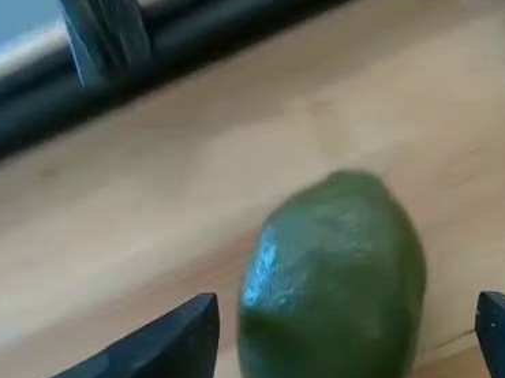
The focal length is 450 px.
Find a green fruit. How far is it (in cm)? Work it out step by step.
Pixel: (330, 296)
Edge pixels: (240, 294), (418, 324)
Span in pixels = √((418 - 240)² + (324 - 294)²) = 181 px
Physical span ≈ 4.5 cm
Distance = focal length · physical span / span in pixels = 450 · 4.5 / 181 = 11.2 cm
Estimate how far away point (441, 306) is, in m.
0.144
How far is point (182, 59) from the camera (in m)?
0.153
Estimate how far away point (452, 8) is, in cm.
15.1
